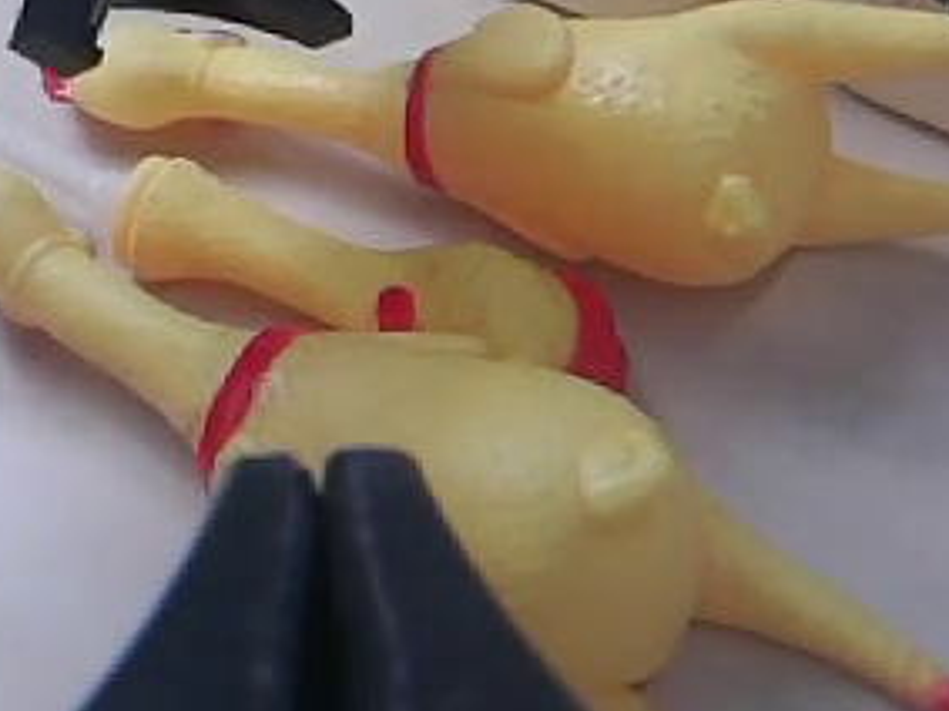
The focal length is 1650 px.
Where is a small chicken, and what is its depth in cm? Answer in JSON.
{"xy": [655, 149], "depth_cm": 46.4}
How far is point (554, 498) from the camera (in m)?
0.373
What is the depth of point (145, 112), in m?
0.575
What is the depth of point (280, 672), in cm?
8.6
